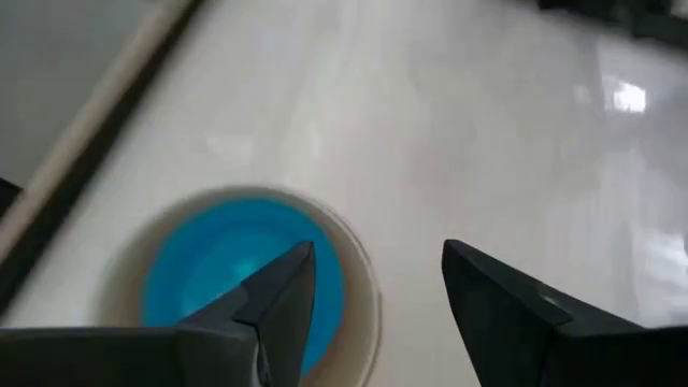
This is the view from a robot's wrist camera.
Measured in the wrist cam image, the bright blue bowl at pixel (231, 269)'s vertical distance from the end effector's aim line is 7.7 cm down.
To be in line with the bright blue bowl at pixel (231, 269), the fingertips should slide 9.3 cm left.
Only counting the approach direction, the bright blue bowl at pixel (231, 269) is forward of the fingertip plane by 11.7 cm.
